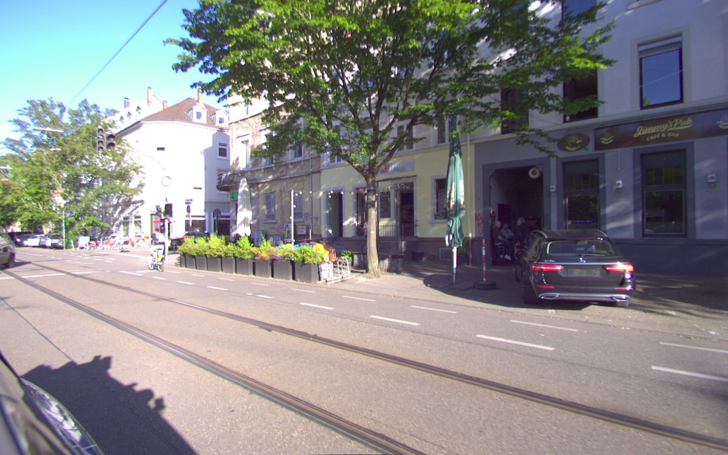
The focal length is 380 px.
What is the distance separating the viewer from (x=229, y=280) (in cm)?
1215

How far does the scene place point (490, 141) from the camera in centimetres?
1435

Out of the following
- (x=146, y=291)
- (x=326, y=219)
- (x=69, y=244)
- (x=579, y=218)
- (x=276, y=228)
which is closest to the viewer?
(x=146, y=291)

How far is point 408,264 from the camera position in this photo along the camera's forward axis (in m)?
14.9

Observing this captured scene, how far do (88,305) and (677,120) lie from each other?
15534mm

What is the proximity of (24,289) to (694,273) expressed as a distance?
59.4 feet

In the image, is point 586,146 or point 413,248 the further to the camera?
point 413,248

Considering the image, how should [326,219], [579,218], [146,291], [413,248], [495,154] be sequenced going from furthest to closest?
[326,219]
[413,248]
[495,154]
[579,218]
[146,291]

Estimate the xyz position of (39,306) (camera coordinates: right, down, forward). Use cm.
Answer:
(-652, 159, 772)

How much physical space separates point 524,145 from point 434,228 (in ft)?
15.3

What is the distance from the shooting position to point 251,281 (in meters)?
11.9

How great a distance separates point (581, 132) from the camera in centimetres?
1228

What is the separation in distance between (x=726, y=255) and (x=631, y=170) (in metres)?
3.15

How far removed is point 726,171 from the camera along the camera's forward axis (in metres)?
10.1

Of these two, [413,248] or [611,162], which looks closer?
[611,162]

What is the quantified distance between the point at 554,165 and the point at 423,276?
5.90 m

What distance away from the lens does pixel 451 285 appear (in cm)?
965

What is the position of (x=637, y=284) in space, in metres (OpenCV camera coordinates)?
(4.66, 0.94, 6.32)

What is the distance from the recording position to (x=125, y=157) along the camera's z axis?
3714 centimetres

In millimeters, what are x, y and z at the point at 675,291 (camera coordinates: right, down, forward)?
(6802, 1363, 8112)

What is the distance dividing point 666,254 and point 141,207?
134 feet

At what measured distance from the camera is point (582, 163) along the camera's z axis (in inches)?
490

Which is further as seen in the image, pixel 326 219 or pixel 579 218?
pixel 326 219
